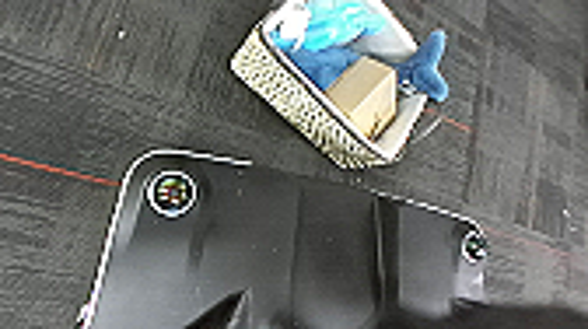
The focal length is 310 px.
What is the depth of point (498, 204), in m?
1.076
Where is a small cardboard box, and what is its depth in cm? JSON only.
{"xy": [362, 92], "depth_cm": 62.5}
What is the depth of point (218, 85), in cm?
69.8
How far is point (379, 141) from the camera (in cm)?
73.0
